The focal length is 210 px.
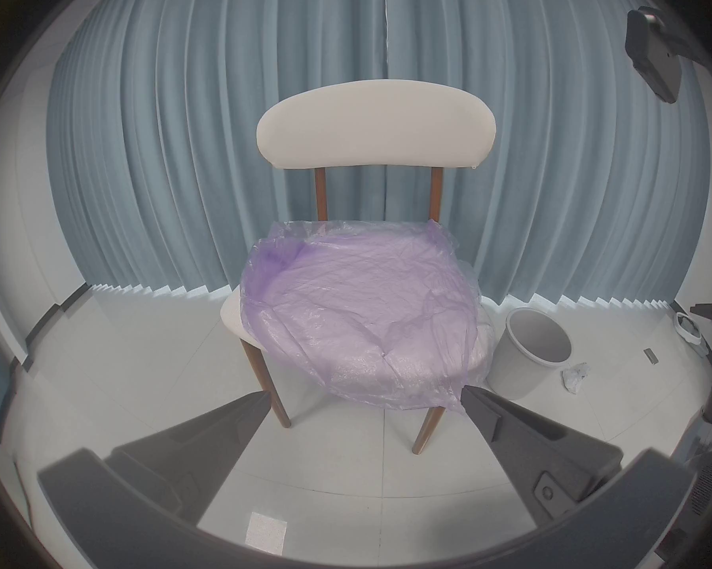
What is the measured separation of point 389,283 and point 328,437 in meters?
0.484

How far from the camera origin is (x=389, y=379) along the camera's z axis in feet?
0.656

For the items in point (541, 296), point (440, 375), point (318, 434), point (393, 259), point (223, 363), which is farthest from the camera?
point (541, 296)

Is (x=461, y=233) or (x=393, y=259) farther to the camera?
(x=461, y=233)

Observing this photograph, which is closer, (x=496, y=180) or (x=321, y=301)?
(x=321, y=301)

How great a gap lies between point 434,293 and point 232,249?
93.3 centimetres

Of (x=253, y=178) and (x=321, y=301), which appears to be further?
(x=253, y=178)

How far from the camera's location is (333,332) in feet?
0.765

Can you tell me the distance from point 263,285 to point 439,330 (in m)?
0.255

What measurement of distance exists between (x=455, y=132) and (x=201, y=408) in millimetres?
1013

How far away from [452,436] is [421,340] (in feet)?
1.605

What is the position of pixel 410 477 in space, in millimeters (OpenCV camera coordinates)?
(137, 496, 388)

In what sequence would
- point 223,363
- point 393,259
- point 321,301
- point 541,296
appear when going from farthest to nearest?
point 541,296, point 223,363, point 393,259, point 321,301

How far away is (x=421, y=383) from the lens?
19.7 cm

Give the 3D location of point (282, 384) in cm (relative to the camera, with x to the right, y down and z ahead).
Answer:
(-24.5, 33.1, 61.6)

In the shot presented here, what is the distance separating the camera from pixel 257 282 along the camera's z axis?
0.290 meters

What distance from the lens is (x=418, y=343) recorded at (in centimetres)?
21.6

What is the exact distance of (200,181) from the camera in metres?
0.665

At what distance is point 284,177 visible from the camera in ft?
2.188

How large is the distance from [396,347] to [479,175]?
0.707m

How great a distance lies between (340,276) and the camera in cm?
32.8

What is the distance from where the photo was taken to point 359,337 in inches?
8.97

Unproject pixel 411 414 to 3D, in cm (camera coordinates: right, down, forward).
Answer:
(16.6, 39.3, 54.2)
